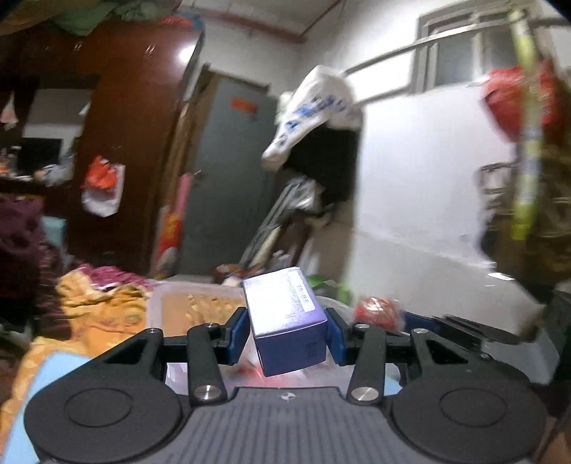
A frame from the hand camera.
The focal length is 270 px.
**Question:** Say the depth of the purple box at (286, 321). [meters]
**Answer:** 0.13

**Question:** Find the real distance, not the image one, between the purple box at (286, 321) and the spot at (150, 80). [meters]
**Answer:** 2.39

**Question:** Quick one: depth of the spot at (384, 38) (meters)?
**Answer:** 1.12

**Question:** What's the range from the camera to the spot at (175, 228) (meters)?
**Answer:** 2.28

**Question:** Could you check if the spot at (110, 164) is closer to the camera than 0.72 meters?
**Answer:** no

